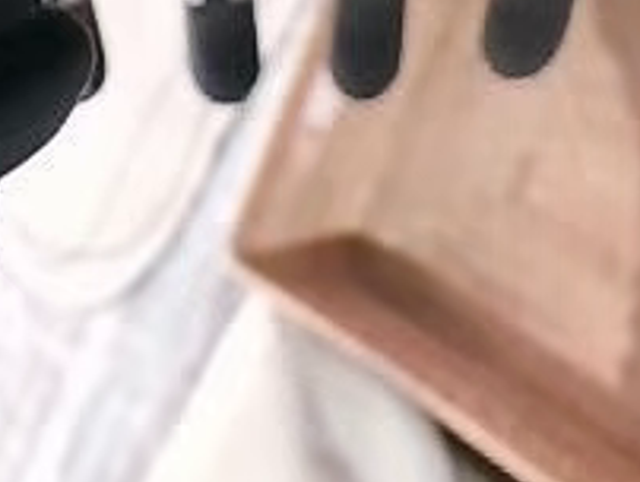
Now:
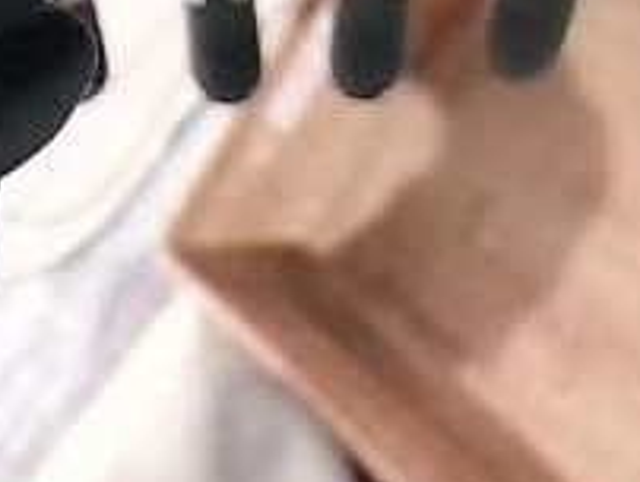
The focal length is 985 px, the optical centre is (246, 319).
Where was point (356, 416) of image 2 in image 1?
[435, 383]
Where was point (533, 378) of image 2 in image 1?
[599, 319]
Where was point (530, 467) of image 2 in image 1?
[609, 403]
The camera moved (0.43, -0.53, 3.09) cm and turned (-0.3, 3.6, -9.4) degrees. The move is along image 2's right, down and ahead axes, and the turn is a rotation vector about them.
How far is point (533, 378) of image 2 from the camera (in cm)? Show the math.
Match in image 1: (599, 319)
Lens distortion: small
Without the rotation = (599, 319) rotated by (0.3, -3.6, 9.4) degrees = (527, 365)
Shift in y = 365 - 378 = -13 px
Pixels from centre = 365 - 319 = 46 px
Depth = (focal length * move down - pixels from centre * move ahead) / shift = (985 * (-0.53) - 46 * 3.09) / (-13) = (-522.05 - 142.14) / (-13) = -664.19 / (-13) = 51.1 cm
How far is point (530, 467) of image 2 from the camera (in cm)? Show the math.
Match in image 1: (609, 403)
Lens distortion: small
Without the rotation = (609, 403) rotated by (0.3, -3.6, 9.4) degrees = (523, 448)
Shift in y = 448 - 467 = -19 px
Pixels from centre = 448 - 319 = 129 px
Depth = (focal length * move down - pixels from centre * move ahead) / shift = (985 * (-0.53) - 129 * 3.09) / (-19) = (-522.05 - 398.61) / (-19) = -920.66 / (-19) = 48.5 cm
